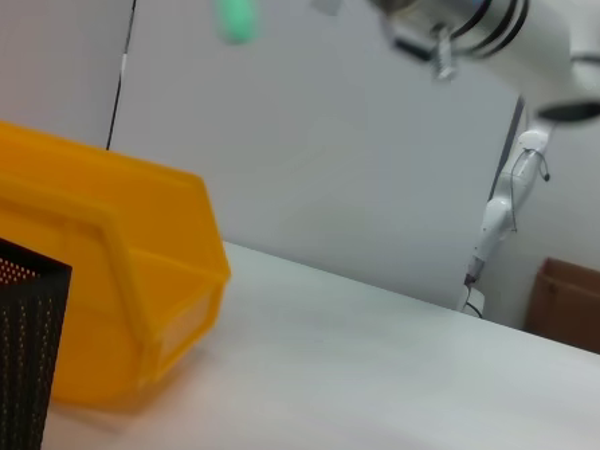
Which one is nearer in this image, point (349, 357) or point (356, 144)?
point (349, 357)

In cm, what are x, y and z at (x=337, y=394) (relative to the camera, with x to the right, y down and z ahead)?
(2.6, 11.6, 56.3)

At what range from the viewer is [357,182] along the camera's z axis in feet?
2.79

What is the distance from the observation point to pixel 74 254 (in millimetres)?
428

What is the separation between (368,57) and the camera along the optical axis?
0.82 m

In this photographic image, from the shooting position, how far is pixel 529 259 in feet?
9.30

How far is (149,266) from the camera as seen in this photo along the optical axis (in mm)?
556

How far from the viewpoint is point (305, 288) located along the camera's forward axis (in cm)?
78.1

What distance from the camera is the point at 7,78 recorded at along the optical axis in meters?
0.68

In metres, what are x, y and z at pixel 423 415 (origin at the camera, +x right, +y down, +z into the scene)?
(0.083, 0.129, 0.562)

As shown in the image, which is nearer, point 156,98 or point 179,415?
point 179,415

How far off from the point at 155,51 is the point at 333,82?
19.8cm

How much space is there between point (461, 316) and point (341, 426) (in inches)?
12.71

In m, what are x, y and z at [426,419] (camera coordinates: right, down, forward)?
(0.085, 0.131, 0.558)

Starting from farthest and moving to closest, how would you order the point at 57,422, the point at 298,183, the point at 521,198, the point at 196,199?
the point at 521,198
the point at 298,183
the point at 196,199
the point at 57,422

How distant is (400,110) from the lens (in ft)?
2.71

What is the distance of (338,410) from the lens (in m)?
0.54

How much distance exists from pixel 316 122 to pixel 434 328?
9.68 inches

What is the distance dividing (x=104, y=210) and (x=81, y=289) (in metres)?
0.05

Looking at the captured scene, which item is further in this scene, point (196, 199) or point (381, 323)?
point (381, 323)

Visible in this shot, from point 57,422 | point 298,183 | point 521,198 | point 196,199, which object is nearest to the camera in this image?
point 57,422

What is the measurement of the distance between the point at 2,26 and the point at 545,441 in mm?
515

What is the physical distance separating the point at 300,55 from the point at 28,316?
1.843 ft
